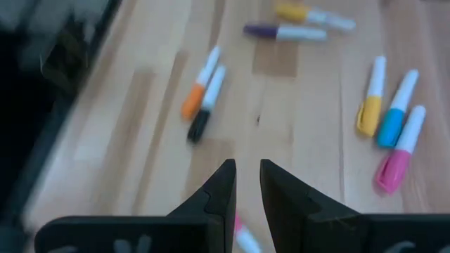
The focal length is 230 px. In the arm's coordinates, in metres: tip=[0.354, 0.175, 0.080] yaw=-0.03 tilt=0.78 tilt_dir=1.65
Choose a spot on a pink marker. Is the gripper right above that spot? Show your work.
Pink marker: at (245, 237)
Where the gripper would land: (250, 193)
Error right in the picture: about -0.005 m
Error up in the picture: about -0.034 m
Picture right, in the arm's axes = (cos(yaw), sin(yaw)) = (cos(-0.03), sin(-0.03)) = (1.000, -0.030)
Picture up, in the arm's axes = (-sin(yaw), cos(yaw)) = (0.030, 1.000)
Move = error right * picture right + error up * picture up = -0.005 * (1.000, -0.030) + (-0.034) * (0.030, 1.000) = (-0.006, -0.034) m
Target = tip + move = (0.354, 0.175) + (-0.006, -0.034) = (0.348, 0.141) m
Distance to move = sqrt((-0.006)^2 + (-0.034)^2) = 0.035 m
Lined up (within 0.02 m)? 0.035 >= 0.02, so no
